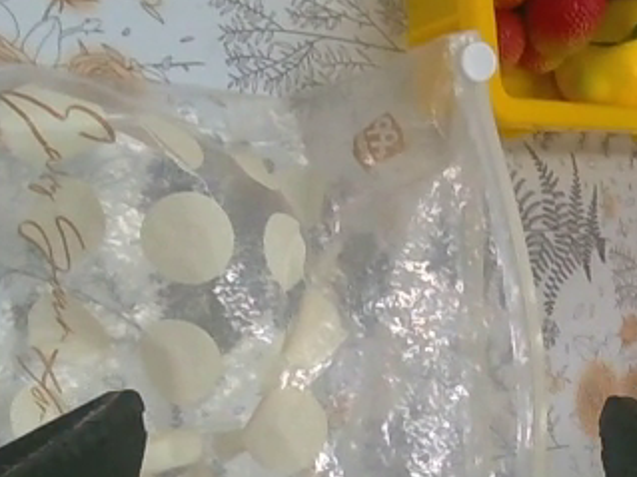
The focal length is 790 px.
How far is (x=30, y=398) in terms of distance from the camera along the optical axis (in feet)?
0.91

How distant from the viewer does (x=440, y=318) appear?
0.946 feet

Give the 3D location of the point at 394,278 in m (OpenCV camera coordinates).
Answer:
(0.028, 0.015, 0.289)

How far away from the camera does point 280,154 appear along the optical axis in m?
0.35

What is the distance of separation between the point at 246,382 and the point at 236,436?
0.02m

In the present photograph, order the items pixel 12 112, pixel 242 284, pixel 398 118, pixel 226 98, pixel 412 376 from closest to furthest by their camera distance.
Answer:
pixel 12 112
pixel 242 284
pixel 412 376
pixel 398 118
pixel 226 98

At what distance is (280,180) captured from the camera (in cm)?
31.6

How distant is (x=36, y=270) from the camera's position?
0.28 meters

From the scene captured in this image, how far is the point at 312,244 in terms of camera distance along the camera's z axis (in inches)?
11.36

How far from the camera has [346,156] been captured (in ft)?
1.05

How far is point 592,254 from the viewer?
0.47 meters

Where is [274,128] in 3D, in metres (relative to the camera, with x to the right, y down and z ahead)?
(-0.018, -0.047, 0.347)

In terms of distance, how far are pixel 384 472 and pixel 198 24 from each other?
0.19 meters

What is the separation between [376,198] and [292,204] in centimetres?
3.3

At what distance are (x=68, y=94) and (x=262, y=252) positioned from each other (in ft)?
0.25

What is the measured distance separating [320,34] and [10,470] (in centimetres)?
29.3

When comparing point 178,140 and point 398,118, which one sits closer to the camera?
point 178,140

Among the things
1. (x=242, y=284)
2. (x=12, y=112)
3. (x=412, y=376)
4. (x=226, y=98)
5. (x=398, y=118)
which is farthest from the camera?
(x=226, y=98)

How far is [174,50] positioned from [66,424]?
22.5 centimetres

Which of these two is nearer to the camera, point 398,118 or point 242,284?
point 242,284

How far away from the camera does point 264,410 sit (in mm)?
260

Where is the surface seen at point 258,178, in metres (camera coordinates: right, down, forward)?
(-0.021, -0.021, 0.284)

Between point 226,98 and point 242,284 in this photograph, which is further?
point 226,98
